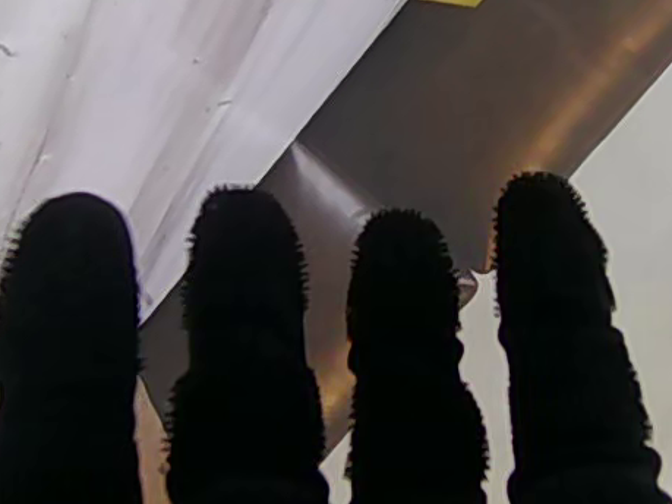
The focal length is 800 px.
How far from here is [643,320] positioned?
57.3 cm

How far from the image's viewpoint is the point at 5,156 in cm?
27.8

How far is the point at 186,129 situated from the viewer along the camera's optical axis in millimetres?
404

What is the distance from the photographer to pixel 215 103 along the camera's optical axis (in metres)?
0.407

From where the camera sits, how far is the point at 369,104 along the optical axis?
61.0cm

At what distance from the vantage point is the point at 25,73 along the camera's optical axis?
25.2cm

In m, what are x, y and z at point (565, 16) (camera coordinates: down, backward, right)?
(-0.179, -0.585, 0.176)

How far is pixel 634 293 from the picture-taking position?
0.575m

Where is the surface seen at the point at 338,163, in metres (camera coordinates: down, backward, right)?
(-0.069, -0.615, 0.004)

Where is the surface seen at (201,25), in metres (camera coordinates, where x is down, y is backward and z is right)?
(-0.093, -0.328, -0.054)

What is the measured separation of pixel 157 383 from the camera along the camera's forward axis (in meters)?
0.642

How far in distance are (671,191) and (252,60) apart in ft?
1.111

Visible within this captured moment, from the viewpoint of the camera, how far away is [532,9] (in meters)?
0.589
